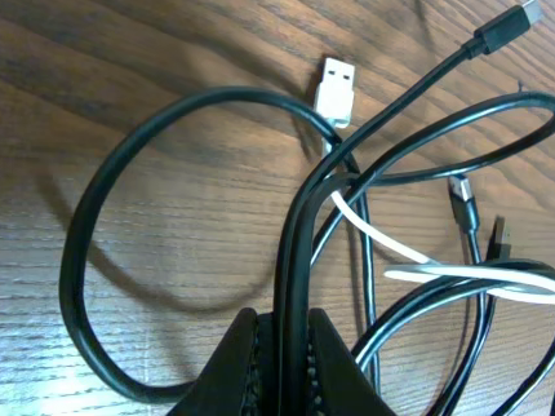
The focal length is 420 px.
the small white plug overall length - 2.5 centimetres.
